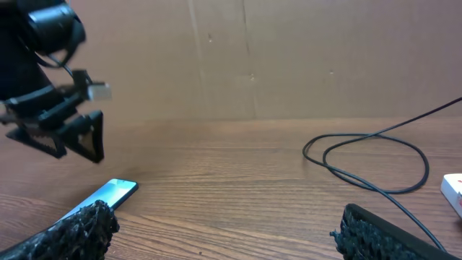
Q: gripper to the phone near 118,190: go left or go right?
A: My answer: left.
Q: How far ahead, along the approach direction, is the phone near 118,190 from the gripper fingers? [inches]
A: 10.8 in more.
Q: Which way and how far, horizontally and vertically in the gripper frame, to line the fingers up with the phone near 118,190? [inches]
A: Shift 8.2 in to the left and 8.3 in down.
